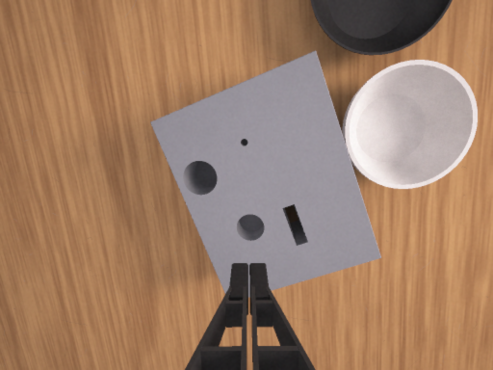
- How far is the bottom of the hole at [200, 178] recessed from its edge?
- ~1.1 inches
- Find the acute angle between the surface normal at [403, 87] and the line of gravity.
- ~42°
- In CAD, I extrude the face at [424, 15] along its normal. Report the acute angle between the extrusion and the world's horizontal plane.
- ~42°
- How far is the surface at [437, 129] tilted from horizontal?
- ~44°
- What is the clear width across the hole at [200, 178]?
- ~0.9 inches
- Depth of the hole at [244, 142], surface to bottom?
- ~0.3 inches
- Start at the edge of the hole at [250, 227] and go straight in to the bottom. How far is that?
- ~0.6 inches
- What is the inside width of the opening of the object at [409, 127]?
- ~3.1 inches
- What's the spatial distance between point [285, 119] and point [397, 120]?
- ~3.8 inches
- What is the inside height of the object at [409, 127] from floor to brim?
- ~1.0 inches
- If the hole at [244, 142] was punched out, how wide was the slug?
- ~0.2 inches
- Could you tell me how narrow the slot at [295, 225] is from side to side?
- ~0.3 inches
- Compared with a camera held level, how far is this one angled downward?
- ~78°
